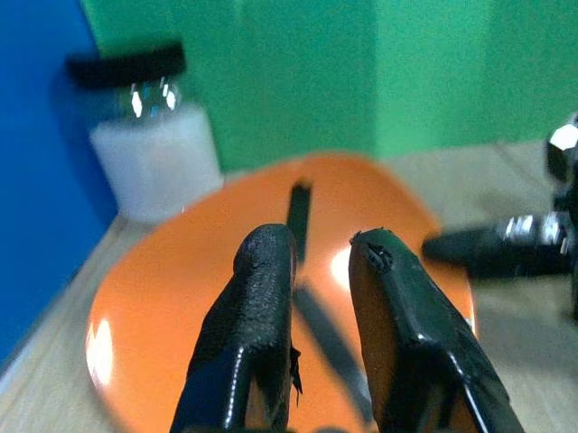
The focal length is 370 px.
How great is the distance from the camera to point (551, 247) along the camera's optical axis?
184mm

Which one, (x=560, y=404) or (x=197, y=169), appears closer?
(x=560, y=404)

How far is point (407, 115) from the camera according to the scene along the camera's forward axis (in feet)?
1.379

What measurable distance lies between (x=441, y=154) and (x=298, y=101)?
0.183 metres

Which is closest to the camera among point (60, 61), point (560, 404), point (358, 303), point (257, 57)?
point (358, 303)

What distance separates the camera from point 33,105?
29.3 centimetres

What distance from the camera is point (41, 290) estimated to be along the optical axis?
0.934 ft

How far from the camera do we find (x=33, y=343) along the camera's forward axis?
0.266 metres

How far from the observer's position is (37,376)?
0.241 meters

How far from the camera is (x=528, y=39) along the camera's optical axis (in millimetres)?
378

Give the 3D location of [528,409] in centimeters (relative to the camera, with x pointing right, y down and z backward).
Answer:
(12.3, 10.0, -19.1)

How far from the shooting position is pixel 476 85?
1.320 feet

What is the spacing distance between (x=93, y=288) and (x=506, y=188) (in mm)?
396

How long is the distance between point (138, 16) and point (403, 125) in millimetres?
301

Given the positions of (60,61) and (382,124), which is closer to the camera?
(60,61)

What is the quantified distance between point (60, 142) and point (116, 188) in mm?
61

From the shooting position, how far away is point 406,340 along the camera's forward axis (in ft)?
0.198

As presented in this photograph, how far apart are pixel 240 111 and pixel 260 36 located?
0.264ft

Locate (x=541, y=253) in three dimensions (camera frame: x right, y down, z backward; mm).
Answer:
(126, 18, -186)

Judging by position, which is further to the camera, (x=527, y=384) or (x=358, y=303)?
(x=527, y=384)

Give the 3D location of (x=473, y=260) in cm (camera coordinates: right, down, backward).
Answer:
(10.1, 2.4, -20.6)

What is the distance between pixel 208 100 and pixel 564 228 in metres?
0.345

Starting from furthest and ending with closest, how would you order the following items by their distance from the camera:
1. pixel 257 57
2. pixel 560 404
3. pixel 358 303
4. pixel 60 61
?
pixel 257 57 > pixel 60 61 > pixel 560 404 > pixel 358 303
